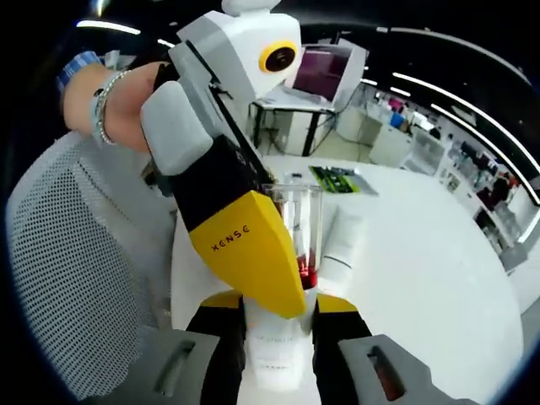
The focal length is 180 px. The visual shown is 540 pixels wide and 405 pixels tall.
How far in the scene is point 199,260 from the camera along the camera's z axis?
0.661 ft

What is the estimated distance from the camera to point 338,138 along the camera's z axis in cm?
328.8

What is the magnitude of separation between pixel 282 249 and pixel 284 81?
0.86 m

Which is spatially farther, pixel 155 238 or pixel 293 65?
pixel 155 238

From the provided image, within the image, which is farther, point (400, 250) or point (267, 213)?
point (400, 250)

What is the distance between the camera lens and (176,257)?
19.6 centimetres

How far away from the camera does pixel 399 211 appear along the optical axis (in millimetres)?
372

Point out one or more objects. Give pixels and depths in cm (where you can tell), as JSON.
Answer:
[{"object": "bracelet", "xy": [102, 100]}, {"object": "tube", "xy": [342, 240], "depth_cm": 23.4}]

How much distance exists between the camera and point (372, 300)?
19.6cm

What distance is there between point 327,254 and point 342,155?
271.3 centimetres

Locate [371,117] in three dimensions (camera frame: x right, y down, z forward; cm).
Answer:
(160.1, -165.0, 255.0)

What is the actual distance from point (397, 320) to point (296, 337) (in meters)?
0.20

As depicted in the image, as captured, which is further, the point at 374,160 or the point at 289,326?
the point at 374,160

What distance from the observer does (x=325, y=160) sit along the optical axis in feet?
1.60

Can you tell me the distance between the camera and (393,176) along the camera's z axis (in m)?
0.54

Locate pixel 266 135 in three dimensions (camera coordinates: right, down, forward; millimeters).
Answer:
(-195, -1008, 2227)

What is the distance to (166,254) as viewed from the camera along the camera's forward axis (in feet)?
0.65

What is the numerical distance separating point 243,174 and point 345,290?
21.3 centimetres
